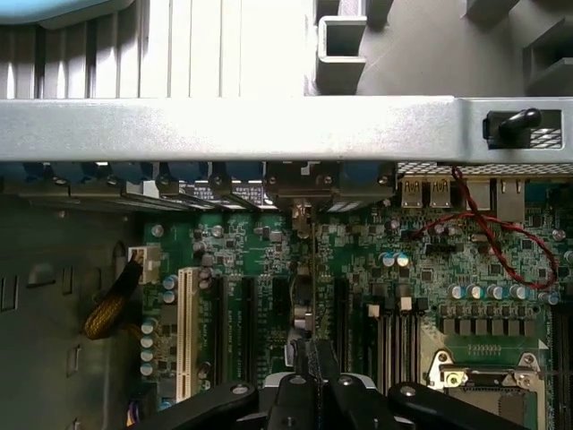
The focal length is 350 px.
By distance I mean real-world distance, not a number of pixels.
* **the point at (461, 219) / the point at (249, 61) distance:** 0.189 metres
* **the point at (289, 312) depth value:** 0.237 metres
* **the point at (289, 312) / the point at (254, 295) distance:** 0.026 metres
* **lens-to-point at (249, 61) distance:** 0.262 metres
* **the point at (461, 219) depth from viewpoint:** 0.235 metres
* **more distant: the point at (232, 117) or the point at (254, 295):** the point at (254, 295)
